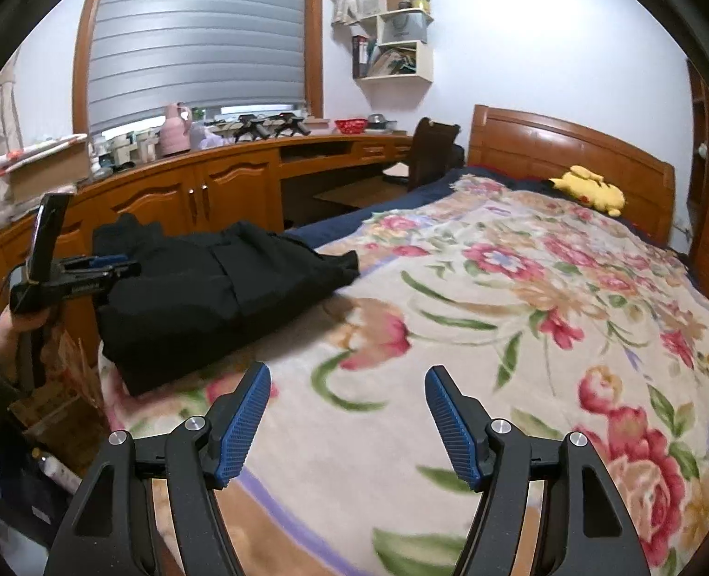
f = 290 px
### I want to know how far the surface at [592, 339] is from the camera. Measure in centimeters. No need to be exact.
37 cm or so.

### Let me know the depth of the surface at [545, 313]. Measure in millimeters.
I'd estimate 435 mm.

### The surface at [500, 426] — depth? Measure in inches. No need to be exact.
The camera is 3 in from the surface at [500, 426].

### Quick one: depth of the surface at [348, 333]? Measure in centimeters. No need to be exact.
Roughly 39 cm from the viewpoint.

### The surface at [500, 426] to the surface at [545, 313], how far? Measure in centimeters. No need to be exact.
They're about 47 cm apart.

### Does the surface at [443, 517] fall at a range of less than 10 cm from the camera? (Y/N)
N

